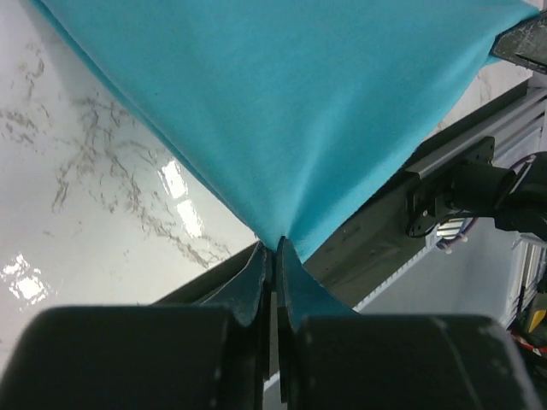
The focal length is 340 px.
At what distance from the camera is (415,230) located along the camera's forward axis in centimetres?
41.6

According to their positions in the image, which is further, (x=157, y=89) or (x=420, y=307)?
(x=420, y=307)

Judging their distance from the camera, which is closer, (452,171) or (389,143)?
(389,143)

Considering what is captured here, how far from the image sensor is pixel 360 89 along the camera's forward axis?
0.175m

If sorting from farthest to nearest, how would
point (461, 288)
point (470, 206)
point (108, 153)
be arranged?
point (461, 288), point (470, 206), point (108, 153)

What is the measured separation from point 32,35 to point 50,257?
11.8 cm

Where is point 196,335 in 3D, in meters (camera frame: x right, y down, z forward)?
(-0.008, 0.012, 0.032)

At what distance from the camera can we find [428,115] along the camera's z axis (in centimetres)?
17.4

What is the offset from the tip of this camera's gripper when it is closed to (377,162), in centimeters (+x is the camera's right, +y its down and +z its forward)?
(5.1, -4.0, 1.8)

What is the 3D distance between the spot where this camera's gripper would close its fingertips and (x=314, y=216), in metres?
0.023

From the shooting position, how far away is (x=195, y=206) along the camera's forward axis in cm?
24.0

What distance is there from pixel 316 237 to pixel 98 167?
0.442 ft

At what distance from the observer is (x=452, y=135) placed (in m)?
0.435

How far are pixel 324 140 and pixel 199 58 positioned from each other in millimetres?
73

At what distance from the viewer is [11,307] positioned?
0.189 meters

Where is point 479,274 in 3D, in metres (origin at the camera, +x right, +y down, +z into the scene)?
(0.377, 0.128, 0.623)

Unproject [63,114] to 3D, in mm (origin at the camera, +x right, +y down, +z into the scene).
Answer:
(-115, -50, 178)

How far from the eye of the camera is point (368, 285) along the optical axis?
399mm

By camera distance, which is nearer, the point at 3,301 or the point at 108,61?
the point at 108,61

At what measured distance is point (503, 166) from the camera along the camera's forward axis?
1.772 ft

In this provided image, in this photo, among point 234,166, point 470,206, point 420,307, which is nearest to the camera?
point 234,166

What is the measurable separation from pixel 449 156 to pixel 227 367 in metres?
0.456

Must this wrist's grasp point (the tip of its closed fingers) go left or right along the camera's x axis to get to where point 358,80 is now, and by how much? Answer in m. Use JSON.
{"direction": "right", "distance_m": 0.044}

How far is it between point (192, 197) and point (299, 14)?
0.440 ft

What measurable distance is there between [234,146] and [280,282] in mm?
80

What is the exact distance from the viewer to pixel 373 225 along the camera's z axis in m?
0.372

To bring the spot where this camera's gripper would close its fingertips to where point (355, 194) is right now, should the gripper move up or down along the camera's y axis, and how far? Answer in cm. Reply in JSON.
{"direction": "up", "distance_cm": 2.4}
